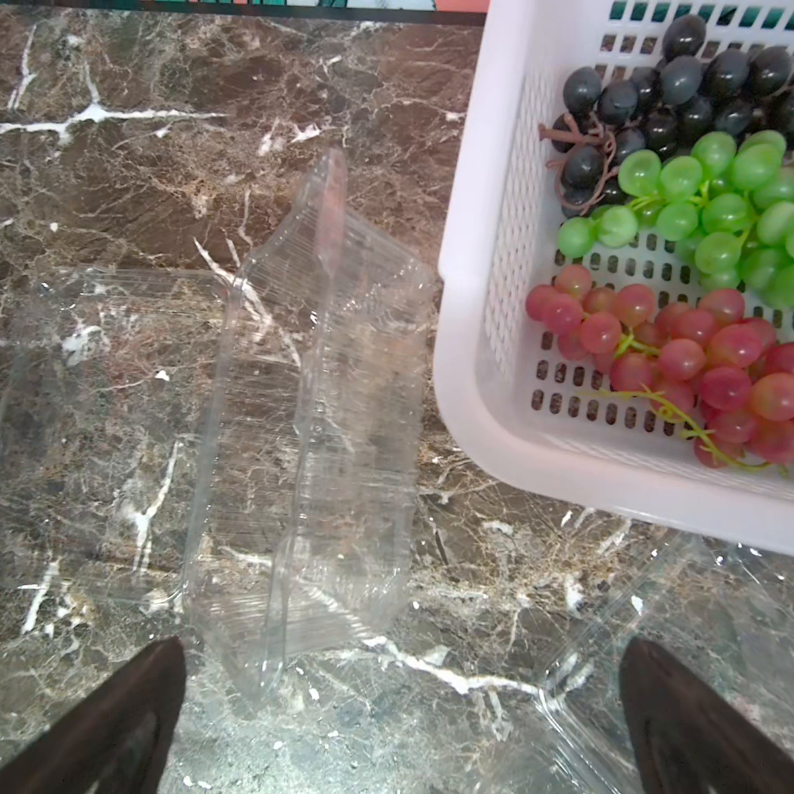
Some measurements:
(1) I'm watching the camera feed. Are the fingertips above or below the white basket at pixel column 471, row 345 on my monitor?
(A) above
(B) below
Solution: (B)
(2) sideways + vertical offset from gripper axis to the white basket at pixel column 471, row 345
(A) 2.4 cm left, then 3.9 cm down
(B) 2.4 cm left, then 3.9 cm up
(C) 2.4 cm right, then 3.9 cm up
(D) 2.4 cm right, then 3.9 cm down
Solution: (C)
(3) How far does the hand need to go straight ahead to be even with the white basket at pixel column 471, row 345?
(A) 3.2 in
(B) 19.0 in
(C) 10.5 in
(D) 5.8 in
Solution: (A)
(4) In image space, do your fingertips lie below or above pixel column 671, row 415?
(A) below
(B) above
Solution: (A)
